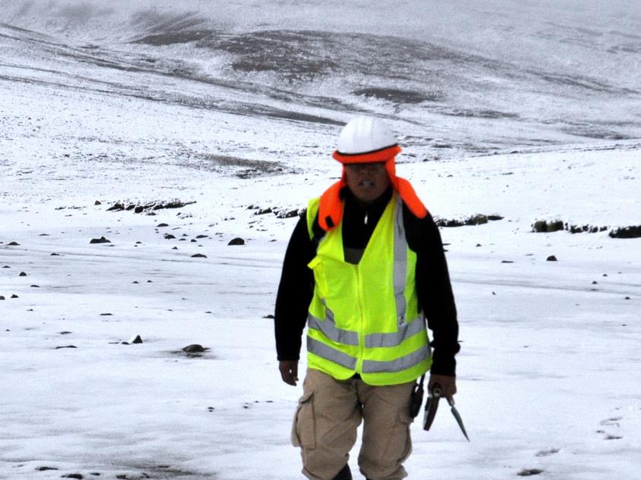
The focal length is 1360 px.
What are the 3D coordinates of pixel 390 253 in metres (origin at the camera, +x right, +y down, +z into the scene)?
(0.27, 0.05, 5.15)

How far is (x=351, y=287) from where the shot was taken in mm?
5172

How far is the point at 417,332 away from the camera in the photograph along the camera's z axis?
5.26 meters

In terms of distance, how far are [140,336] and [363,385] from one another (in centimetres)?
724

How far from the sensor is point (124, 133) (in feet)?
244

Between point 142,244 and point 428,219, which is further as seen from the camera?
point 142,244

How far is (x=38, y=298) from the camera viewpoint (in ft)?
51.2

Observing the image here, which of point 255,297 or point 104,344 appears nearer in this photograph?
point 104,344

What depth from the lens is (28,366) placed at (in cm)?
1042

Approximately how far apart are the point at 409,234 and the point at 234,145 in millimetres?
68036

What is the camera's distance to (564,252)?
1015 inches

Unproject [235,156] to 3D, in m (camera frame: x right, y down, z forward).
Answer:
(-4.12, -4.07, 67.42)

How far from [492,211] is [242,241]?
24.5 feet

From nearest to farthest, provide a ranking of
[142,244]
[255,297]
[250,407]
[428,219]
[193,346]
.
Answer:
1. [428,219]
2. [250,407]
3. [193,346]
4. [255,297]
5. [142,244]

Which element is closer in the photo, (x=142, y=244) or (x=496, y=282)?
(x=496, y=282)

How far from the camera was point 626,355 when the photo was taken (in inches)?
447

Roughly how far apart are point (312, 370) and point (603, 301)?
1137 centimetres

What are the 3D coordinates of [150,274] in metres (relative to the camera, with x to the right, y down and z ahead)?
(-2.45, 0.50, 19.98)

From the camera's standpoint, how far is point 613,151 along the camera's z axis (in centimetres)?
4388

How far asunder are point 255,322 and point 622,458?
699 centimetres

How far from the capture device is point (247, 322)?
13884 millimetres

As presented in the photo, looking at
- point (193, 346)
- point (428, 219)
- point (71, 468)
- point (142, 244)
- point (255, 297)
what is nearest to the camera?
point (428, 219)

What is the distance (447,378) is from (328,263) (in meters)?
0.64
